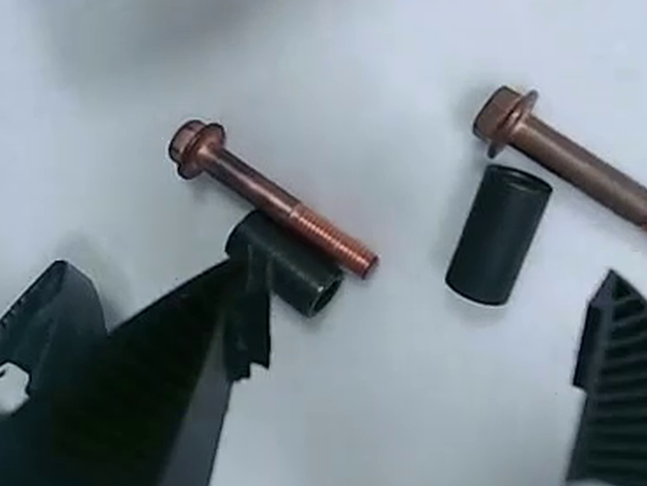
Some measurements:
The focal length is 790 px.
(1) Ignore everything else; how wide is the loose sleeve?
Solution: About 1.7 cm, judging by the image.
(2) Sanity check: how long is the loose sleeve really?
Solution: close to 3.6 cm
